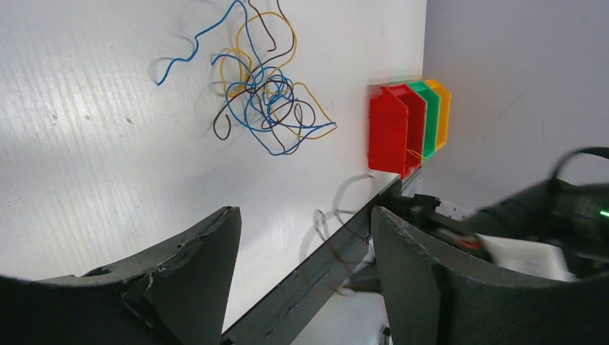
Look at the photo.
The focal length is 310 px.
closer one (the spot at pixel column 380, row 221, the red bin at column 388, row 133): the spot at pixel column 380, row 221
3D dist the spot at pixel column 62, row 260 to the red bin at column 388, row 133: 20.9 inches
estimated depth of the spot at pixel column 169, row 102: 11.0 inches
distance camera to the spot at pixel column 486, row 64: 32.3 inches
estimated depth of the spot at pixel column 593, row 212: 7.8 inches
